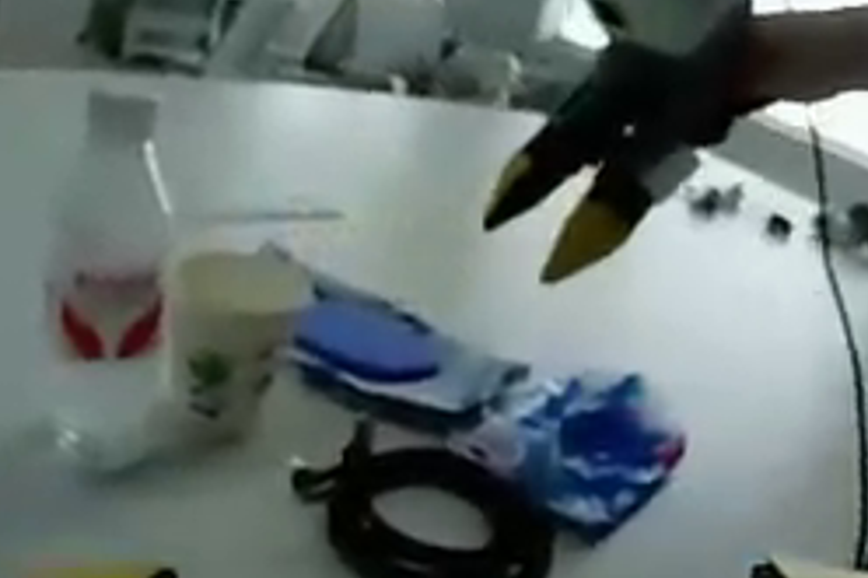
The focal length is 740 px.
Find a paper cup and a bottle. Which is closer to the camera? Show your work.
Paper cup: pixel (236, 306), depth ~ 36.0 cm
Bottle: pixel (103, 306), depth ~ 28.4 cm
Depths: 28.4 < 36.0
Closer to the camera: bottle
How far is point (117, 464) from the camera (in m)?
0.32
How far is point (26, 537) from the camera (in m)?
0.26
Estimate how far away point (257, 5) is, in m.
1.87
